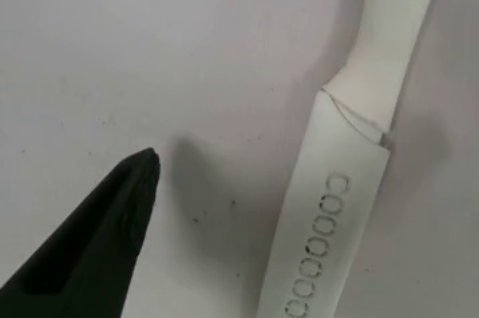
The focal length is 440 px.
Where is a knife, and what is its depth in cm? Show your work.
Location: (343, 159)
Edge pixels: (300, 151), (381, 177)
Apparent size = sqrt((381 - 300)**2 + (177 - 151)**2) = 85 px
Actual size ~ 2.2 cm
Depth = focal length * actual size / apparent size = 440 * 2.2 / 85 = 11.4 cm
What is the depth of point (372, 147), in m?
0.11
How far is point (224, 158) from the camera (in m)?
0.12
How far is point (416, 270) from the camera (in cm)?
12.4
